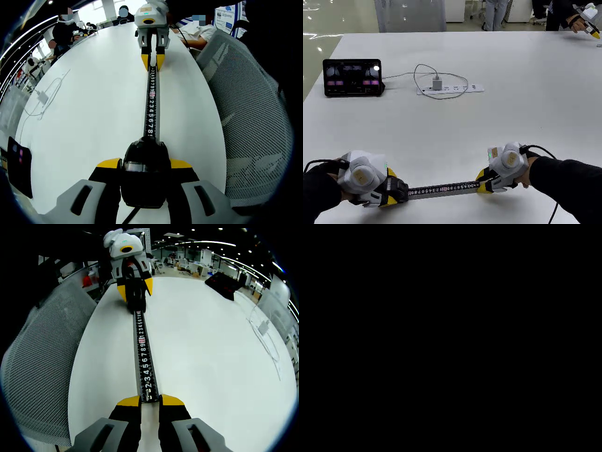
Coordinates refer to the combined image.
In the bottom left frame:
How far does the blade seen at <143, 363> sit from the surface at <141, 290>?
[A] 7 inches
[B] 2 inches
[C] 15 inches
[D] 3 inches
A
The surface at <141, 290> is how far from the camera?
[A] 9 inches
[B] 15 inches
[C] 5 inches
[D] 3 inches
A
Which is closest to the camera between the blade seen at <143, 363> and the surface at <94, 300>?
[A] the surface at <94, 300>
[B] the blade seen at <143, 363>
B
Is the camera closer to the surface at <132, 273> than to the surface at <209, 381>?
[A] No
[B] Yes
A
